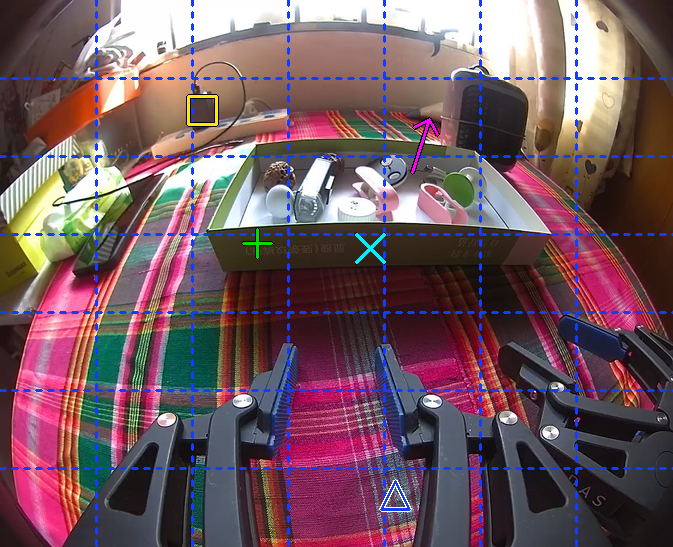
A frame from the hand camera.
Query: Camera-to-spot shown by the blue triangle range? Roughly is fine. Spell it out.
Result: eighty-three millimetres
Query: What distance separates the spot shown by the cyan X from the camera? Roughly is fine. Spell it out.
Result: one hundred fifty-one millimetres
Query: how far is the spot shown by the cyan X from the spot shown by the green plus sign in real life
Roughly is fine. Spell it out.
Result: sixty-six millimetres
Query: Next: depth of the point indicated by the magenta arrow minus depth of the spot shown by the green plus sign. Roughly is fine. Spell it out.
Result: two hundred seventy-nine millimetres
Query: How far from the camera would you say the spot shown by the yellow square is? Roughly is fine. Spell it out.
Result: three hundred nineteen millimetres
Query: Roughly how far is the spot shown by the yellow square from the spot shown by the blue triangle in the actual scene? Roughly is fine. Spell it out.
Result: five hundred fifteen millimetres
